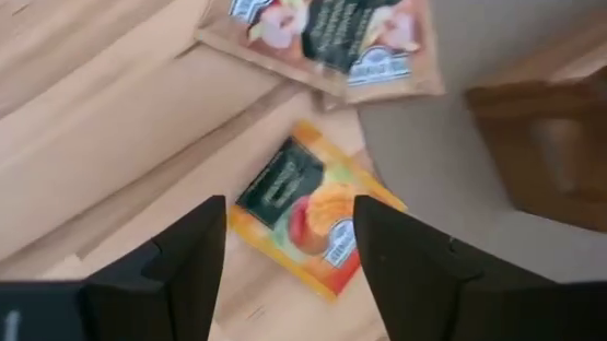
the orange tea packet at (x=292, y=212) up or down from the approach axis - Down.
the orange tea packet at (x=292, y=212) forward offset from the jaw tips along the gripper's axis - 63 millimetres.
